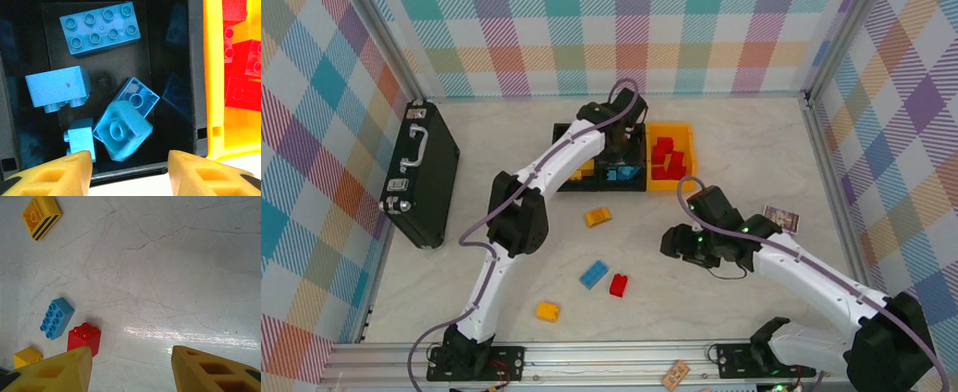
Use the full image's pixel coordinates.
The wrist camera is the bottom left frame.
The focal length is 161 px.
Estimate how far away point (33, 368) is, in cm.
6.6
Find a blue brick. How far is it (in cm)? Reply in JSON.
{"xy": [57, 319], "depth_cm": 23.9}
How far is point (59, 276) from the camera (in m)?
0.245
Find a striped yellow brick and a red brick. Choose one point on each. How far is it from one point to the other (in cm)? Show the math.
Striped yellow brick: at (41, 211), depth ≈ 20.7 cm
Red brick: at (84, 336), depth ≈ 20.7 cm
Offset across the image ≈ 17.3 cm
Depth offset = 20.7 − 20.7 = 0.0 cm
Distance = √(offset across the image² + depth offset²) = √(17.3² + 0.0²) = 17.3 cm
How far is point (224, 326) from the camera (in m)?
0.152
